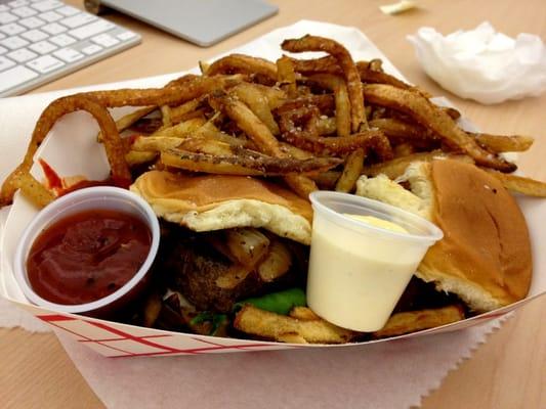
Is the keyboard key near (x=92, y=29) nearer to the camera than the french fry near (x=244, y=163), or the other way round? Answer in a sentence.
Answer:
Between the french fry near (x=244, y=163) and the keyboard key near (x=92, y=29), the lens is nearest to the french fry.
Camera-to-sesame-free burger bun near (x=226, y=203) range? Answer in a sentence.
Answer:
The distance from the camera to the sesame-free burger bun near (x=226, y=203) is 288 mm.
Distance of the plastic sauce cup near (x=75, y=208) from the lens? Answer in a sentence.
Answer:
The plastic sauce cup near (x=75, y=208) lies at roughly 316 mm from the camera.
